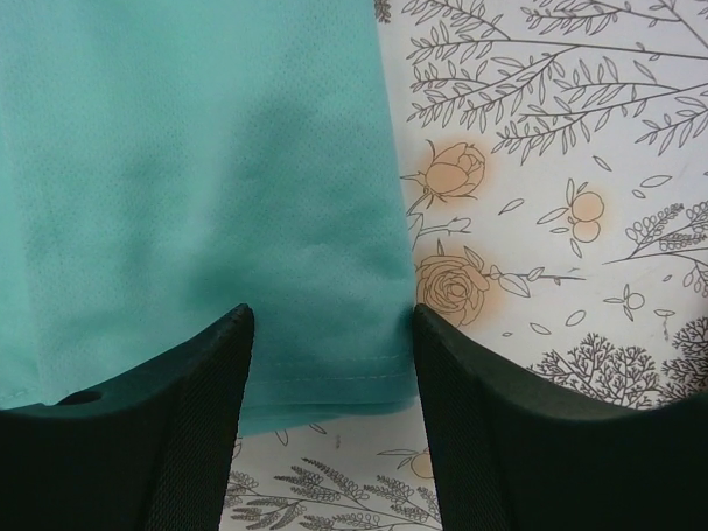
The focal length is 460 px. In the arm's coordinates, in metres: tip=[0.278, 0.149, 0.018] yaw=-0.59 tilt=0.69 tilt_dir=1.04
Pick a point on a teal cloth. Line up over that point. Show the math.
Teal cloth: pixel (177, 151)
Spot straight below the gripper: (331, 312)
Gap right in the image ≈ -0.048 m
Gap up in the image ≈ 0.052 m
Image right, in the arm's axes = (cos(yaw), sin(yaw)) = (cos(-0.59), sin(-0.59)) = (0.831, -0.556)
Image up, in the arm's axes = (-sin(yaw), cos(yaw)) = (0.556, 0.831)
Move = gap right * image right + gap up * image up = -0.048 * (0.831, -0.556) + 0.052 * (0.556, 0.831) = (-0.011, 0.070) m
Goal = tip + move = (0.278, 0.149) + (-0.011, 0.070) = (0.267, 0.219) m
Distance to move = sqrt((-0.011)^2 + 0.070^2) = 0.071 m
Lined up before moving (within 0.02 m)? 0.071 >= 0.02, so no
